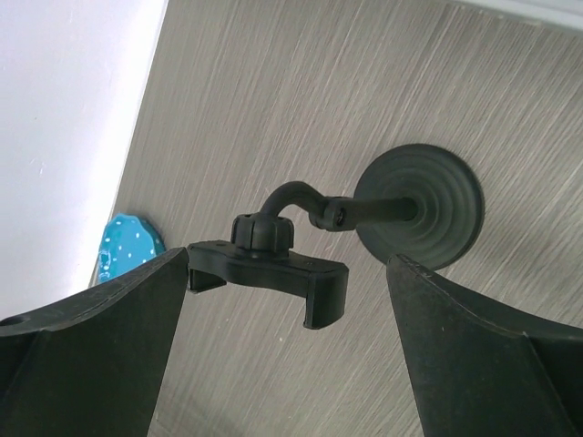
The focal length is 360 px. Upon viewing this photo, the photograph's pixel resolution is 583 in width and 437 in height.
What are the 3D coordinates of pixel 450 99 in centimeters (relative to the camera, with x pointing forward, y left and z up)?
(29.5, -13.1, 9.9)

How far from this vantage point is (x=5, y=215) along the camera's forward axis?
0.560 metres

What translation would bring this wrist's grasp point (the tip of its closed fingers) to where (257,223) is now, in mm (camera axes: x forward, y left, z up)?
(0, 12, 16)

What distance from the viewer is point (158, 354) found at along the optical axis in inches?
4.66

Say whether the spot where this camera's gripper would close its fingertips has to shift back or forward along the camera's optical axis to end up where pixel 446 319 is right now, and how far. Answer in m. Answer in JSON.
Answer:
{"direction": "back", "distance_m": 0.057}

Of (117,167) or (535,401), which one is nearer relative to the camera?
(535,401)

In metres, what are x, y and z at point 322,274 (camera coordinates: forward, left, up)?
(0.140, -0.011, -0.022)

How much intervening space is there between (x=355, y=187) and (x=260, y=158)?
0.432 feet

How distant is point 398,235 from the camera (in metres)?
0.309

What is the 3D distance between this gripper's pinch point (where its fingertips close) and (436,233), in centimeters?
18.6

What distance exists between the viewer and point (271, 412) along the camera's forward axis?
0.430 metres

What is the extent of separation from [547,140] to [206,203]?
0.383 metres

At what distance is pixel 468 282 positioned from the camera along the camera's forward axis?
0.292 metres

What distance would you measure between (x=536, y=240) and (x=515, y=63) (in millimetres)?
135

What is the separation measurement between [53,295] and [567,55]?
32.29 inches

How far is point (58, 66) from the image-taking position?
19.80 inches

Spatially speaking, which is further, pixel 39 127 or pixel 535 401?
pixel 39 127

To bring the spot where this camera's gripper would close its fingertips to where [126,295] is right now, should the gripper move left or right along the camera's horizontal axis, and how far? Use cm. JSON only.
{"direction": "left", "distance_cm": 4.2}

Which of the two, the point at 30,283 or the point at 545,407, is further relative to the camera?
the point at 30,283

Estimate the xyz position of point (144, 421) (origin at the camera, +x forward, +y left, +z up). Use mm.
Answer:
(107, 45, -62)

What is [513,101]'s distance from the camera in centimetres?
26.8

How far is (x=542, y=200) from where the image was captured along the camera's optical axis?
0.852ft

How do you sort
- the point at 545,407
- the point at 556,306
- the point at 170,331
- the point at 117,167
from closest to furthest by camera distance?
the point at 545,407 → the point at 170,331 → the point at 556,306 → the point at 117,167

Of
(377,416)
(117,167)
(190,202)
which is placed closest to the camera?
(377,416)

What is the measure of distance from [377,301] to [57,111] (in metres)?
0.533

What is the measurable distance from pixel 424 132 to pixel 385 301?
0.158 meters

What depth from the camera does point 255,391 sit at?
0.445m
